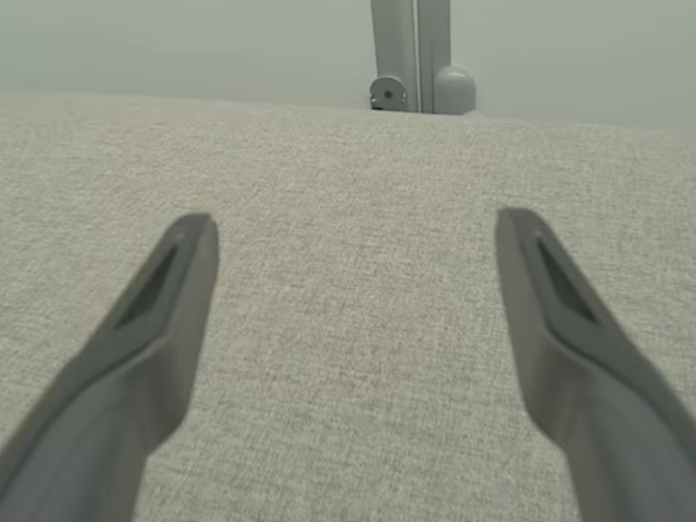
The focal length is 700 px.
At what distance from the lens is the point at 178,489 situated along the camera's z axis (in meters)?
0.196

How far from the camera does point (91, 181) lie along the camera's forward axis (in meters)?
0.321

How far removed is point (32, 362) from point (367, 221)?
0.427ft

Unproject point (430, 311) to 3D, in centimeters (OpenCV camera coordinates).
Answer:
(2.7, 1.6, 23.7)

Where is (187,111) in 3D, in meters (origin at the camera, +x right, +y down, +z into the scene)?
(-0.090, -0.084, 0.388)

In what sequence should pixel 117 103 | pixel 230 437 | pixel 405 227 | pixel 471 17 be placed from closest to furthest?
pixel 230 437, pixel 405 227, pixel 117 103, pixel 471 17

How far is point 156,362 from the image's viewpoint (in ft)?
0.272

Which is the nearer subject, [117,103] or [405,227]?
[405,227]

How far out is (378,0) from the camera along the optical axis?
0.622 m

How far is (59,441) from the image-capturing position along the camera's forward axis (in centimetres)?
7.1

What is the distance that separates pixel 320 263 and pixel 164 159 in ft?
0.393

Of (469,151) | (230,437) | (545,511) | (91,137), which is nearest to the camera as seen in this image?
(545,511)

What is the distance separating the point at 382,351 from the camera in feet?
0.737

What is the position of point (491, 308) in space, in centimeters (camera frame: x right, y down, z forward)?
(4.7, 1.5, 23.6)

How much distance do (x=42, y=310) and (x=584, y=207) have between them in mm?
208

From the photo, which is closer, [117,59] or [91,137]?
[91,137]

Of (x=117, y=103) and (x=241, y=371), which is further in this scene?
(x=117, y=103)

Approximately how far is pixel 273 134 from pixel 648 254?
0.184 meters

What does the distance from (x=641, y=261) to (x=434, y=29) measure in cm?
44.1

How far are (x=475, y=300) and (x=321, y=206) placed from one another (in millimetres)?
82

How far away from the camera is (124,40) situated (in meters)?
0.730

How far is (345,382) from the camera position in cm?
21.7

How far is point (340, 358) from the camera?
0.224m
